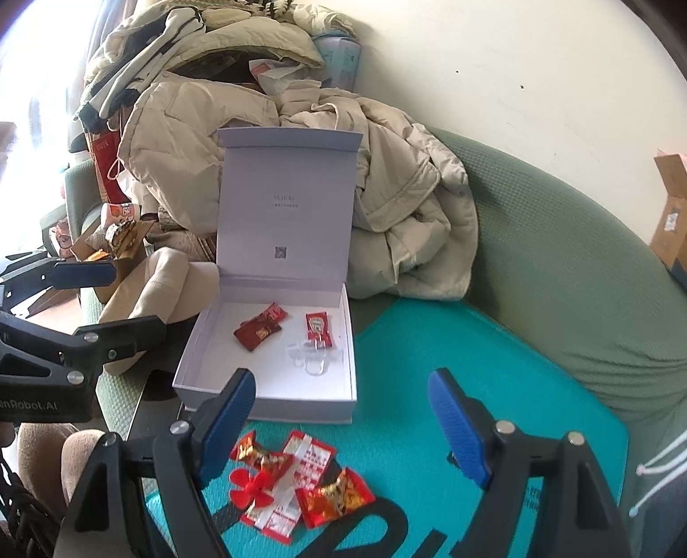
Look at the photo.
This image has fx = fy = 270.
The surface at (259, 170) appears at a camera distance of 40.8 centimetres.
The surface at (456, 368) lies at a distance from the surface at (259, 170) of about 45.7 centimetres.
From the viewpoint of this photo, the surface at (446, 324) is 48.9 centimetres away.
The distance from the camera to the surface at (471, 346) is 45.0 centimetres.
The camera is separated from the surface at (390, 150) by 49.5 centimetres.
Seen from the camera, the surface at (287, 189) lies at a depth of 41.9 centimetres.
